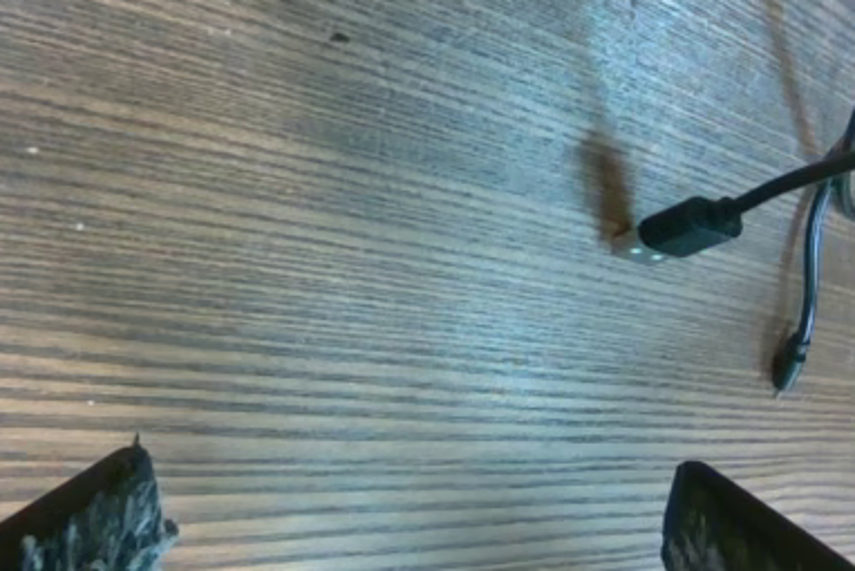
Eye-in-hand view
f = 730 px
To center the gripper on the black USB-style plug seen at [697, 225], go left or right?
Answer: right
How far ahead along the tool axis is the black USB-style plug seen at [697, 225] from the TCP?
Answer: around 0.078 meters
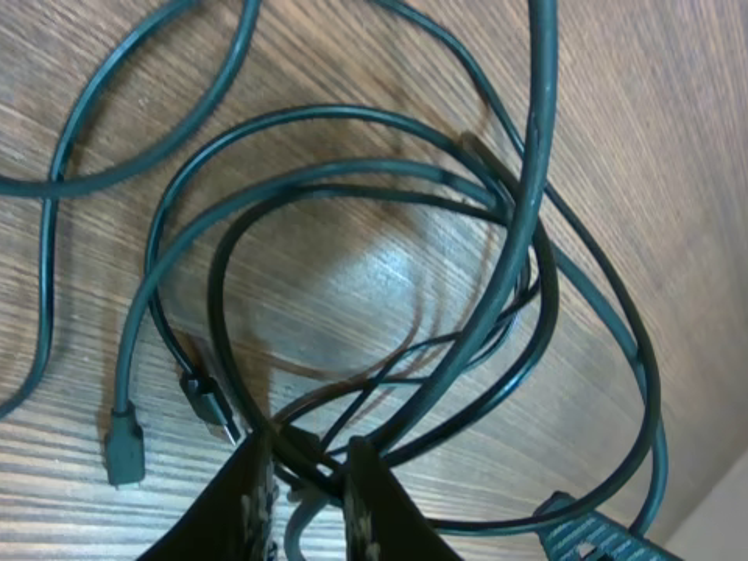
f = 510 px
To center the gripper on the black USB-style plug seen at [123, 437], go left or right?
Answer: left
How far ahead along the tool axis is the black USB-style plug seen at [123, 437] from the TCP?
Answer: around 0.055 meters
